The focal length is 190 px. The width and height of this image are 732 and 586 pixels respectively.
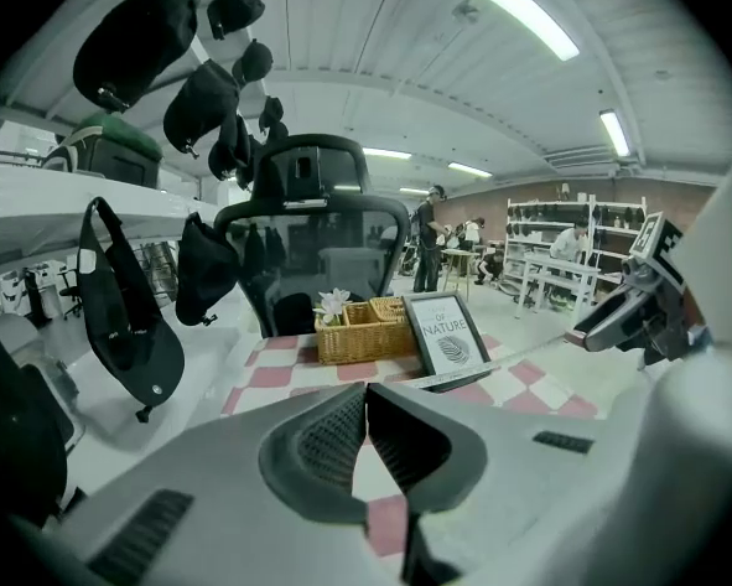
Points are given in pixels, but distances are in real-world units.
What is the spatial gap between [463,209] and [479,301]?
3286mm

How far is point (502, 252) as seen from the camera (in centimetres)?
389.6

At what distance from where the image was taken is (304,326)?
544mm

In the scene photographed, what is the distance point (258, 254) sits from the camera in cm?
42.5

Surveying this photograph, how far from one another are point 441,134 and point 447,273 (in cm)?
247.1

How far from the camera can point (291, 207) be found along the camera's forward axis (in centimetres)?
36.1

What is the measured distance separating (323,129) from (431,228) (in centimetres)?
251.4

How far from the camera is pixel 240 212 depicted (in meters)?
0.37

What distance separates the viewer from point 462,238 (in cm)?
265.9

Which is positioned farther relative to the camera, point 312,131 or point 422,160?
point 422,160

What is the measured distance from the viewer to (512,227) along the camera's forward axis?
3609mm

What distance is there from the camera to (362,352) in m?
0.38

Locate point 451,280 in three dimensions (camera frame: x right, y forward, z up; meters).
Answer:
(1.414, 2.943, 0.205)

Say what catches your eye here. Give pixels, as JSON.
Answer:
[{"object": "thin tape", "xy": [487, 366]}]

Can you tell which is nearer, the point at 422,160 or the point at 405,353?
the point at 405,353

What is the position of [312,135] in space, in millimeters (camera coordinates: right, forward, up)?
(-116, 332, 349)

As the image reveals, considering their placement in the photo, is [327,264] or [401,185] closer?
[327,264]

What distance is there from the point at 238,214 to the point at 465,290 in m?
3.18
